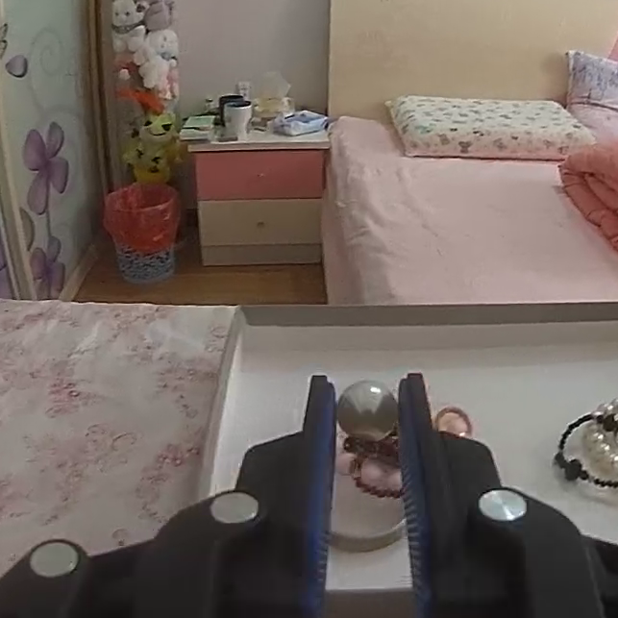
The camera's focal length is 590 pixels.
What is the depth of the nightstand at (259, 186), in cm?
208.3
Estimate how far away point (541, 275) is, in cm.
116.8
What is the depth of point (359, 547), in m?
0.241
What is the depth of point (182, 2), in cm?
199.1
